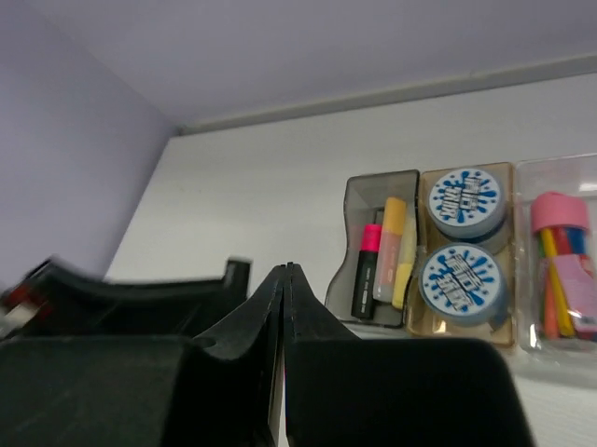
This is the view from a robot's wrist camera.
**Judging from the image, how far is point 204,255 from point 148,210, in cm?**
22.8 cm.

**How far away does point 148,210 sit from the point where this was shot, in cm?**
73.7 cm.

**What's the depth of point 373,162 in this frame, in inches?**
19.3 in.

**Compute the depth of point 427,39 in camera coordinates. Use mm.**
456 mm.

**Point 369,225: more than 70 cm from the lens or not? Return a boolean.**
False

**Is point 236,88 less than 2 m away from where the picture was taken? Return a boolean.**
True

